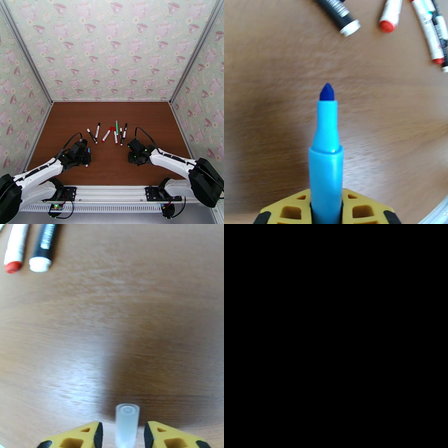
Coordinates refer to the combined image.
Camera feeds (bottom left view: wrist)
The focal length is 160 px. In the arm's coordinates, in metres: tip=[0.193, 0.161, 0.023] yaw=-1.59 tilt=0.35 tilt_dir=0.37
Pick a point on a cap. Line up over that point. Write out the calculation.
Cap: at (127, 419)
Where the gripper would land: (133, 413)
Error right in the picture ~ -0.005 m
Error up in the picture ~ -0.005 m
Picture right, in the arm's axes = (cos(yaw), sin(yaw)) = (cos(-1.59), sin(-1.59)) = (-0.019, -1.000)
Picture up, in the arm's axes = (-sin(yaw), cos(yaw)) = (1.000, -0.019)
Move = error right * picture right + error up * picture up = -0.005 * (-0.019, -1.000) + (-0.005) * (1.000, -0.019) = (-0.005, 0.005) m
New position = tip + move = (0.193, 0.161) + (-0.005, 0.005) = (0.188, 0.166) m
Distance to move = sqrt((-0.005)**2 + 0.005**2) = 0.007 m
Lined up before the move (within 0.02 m)? 0.007 < 0.02, so yes
